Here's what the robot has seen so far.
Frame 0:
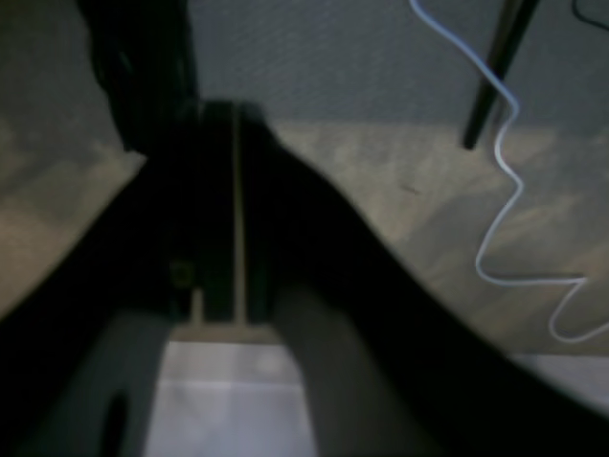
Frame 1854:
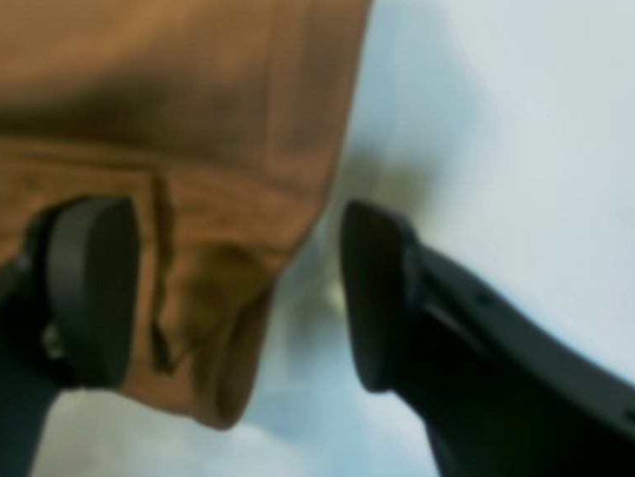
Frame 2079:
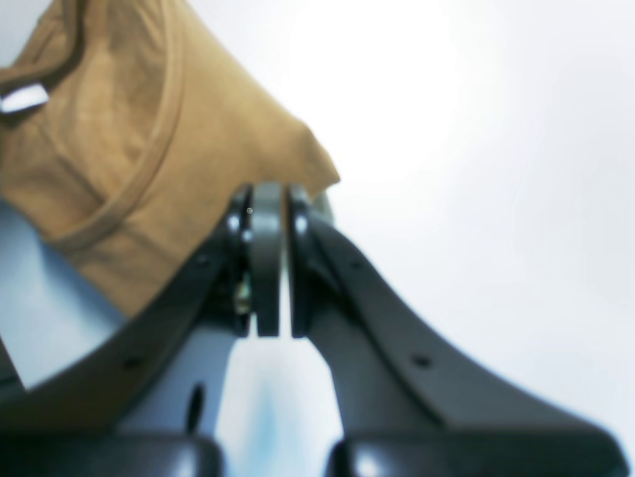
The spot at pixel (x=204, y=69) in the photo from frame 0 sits 68.3 centimetres from the camera.
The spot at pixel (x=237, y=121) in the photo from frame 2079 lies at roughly 15.6 centimetres from the camera.
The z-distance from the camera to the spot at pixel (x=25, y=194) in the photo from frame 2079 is 16.6 centimetres.
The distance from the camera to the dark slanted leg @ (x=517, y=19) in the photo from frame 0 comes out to 68.2 centimetres.
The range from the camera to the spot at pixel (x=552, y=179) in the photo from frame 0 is 91.3 centimetres.
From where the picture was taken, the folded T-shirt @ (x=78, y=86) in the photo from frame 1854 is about 12.6 centimetres away.
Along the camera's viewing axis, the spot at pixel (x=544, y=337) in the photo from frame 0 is 129.3 centimetres out.
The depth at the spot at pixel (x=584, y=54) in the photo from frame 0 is 74.0 centimetres.
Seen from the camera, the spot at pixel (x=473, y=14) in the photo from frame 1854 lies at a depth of 13.7 centimetres.
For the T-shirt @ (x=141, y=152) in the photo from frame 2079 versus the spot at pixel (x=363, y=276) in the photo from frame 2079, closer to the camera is the spot at pixel (x=363, y=276) in the photo from frame 2079.
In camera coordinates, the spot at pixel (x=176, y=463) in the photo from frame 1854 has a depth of 17.4 centimetres.
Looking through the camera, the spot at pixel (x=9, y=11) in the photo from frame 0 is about 61.6 centimetres away.
